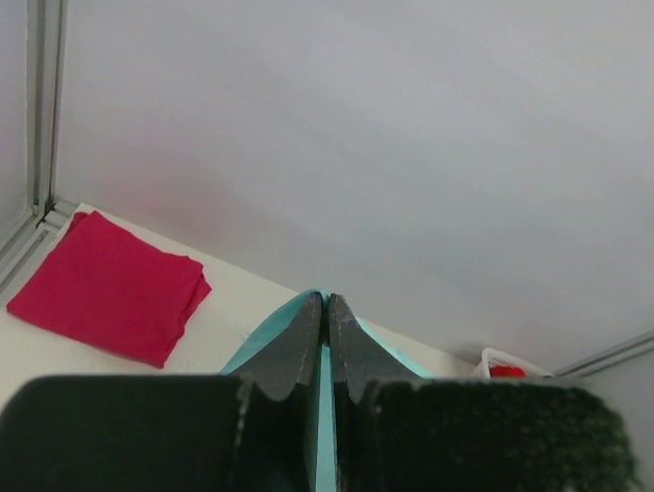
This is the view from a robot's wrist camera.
Looking through the camera, the pink t-shirt at pixel column 103, row 289 is about 64 cm away.
In camera coordinates, pixel column 168, row 68 has a depth of 54 cm.
Between pixel column 219, row 155 and pixel column 582, row 346, the one that comes first in depth is pixel column 219, row 155.
Seen from the camera, pixel column 64, row 72 lies at a depth of 56 cm.
